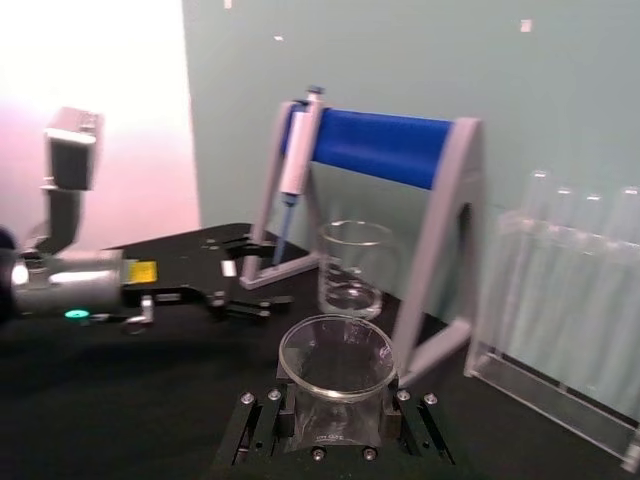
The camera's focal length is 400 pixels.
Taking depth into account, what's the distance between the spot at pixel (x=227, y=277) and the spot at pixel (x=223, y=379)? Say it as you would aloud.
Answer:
One hundred twenty-seven millimetres
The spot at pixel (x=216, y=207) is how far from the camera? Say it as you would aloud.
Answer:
One thousand thirty-four millimetres
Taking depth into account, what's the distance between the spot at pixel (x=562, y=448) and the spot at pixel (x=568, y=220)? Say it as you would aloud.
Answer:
Two hundred five millimetres
